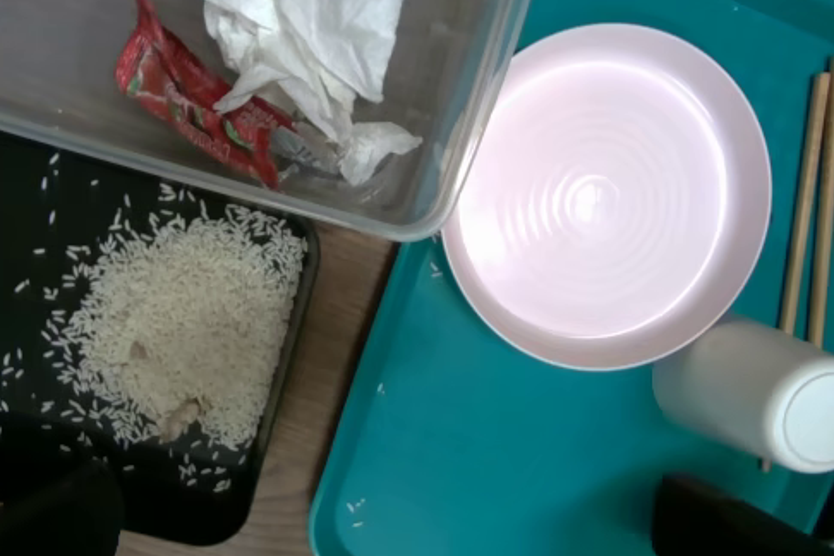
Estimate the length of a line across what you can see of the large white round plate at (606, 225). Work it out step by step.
True size: about 18.9 cm
Edge pixels: (552, 363), (682, 42)
Size in the image = sqrt((682 - 552)^2 + (363 - 42)^2) = 346 px
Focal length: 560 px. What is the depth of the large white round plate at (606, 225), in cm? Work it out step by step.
Depth = focal length * true size / size in the image = 560 * 18.9 / 346 = 30.6 cm
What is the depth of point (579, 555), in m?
0.35
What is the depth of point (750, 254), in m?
0.31
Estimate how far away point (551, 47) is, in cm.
29.5
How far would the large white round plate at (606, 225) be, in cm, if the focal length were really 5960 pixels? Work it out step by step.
Depth = focal length * true size / size in the image = 5960 * 18.9 / 346 = 325.6 cm
